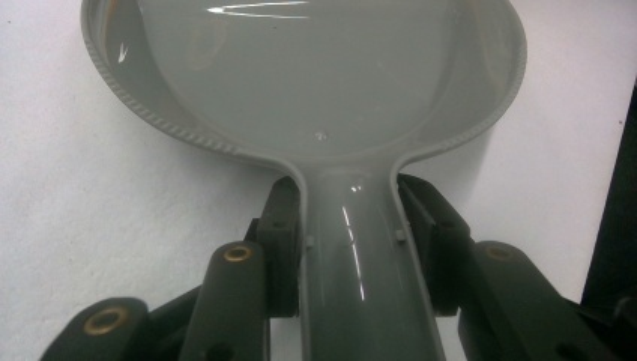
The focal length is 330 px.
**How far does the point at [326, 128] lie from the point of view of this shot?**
12.6 centimeters

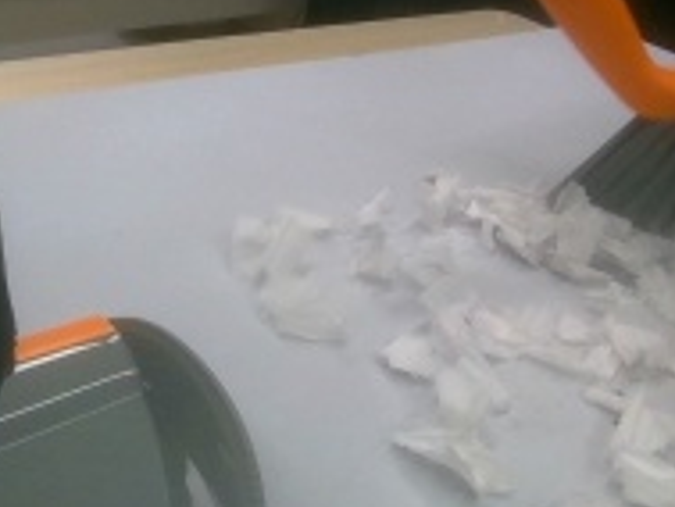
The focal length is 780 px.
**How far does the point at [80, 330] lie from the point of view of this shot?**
25.4 centimeters

